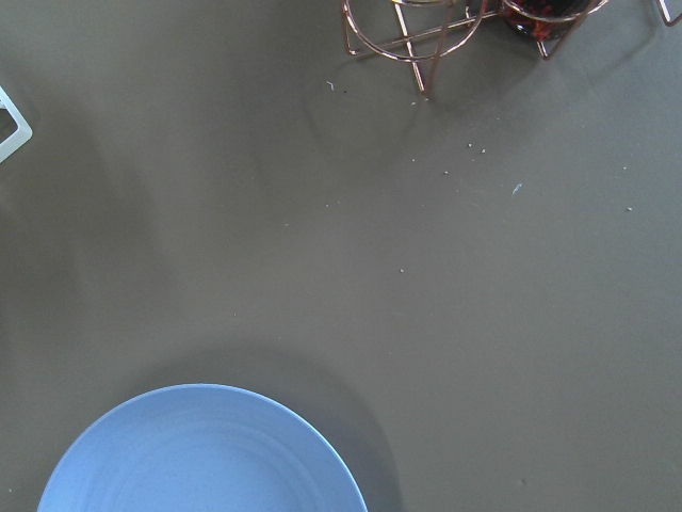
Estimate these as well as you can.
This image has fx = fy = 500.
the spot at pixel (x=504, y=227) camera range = 34 centimetres
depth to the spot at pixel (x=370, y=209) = 35 centimetres
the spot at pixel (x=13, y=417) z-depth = 35 centimetres
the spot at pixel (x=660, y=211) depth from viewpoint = 34 centimetres
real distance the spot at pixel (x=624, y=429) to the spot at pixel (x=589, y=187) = 16 centimetres
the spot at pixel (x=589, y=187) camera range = 34 centimetres
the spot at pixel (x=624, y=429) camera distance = 33 centimetres
